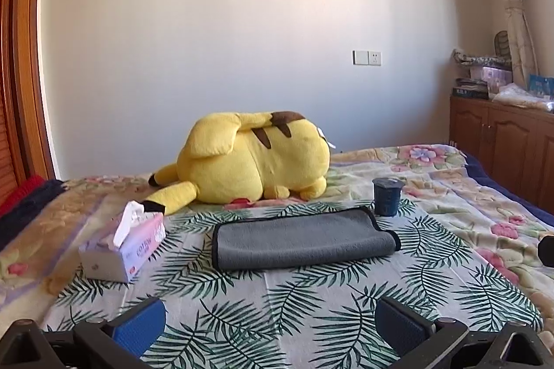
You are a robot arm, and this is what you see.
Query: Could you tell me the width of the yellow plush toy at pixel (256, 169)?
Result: about 21.6 cm
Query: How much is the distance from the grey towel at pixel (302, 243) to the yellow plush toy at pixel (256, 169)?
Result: about 30.9 cm
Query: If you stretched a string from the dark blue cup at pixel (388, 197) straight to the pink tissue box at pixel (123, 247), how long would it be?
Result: about 48.1 cm
